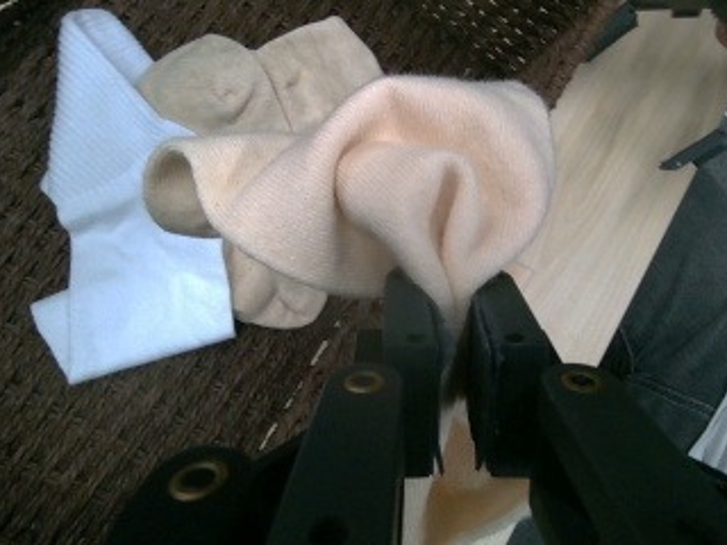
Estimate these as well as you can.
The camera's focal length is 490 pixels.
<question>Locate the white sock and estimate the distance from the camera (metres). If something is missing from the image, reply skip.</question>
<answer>[114, 273], 0.265 m</answer>
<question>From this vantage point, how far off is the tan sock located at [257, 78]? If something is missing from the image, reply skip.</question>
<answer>0.267 m</answer>
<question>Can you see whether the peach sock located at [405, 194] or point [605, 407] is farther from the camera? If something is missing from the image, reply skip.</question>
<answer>the peach sock located at [405, 194]</answer>
